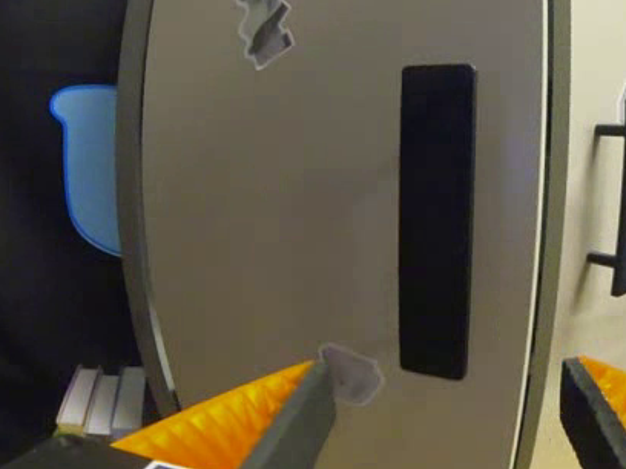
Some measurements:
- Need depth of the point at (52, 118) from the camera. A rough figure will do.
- approximately 74 cm
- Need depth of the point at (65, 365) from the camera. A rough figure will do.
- approximately 83 cm
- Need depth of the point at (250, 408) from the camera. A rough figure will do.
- approximately 13 cm
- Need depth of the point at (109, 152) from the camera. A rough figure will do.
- approximately 78 cm
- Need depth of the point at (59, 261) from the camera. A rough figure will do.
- approximately 80 cm
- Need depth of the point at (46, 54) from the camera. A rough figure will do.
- approximately 70 cm
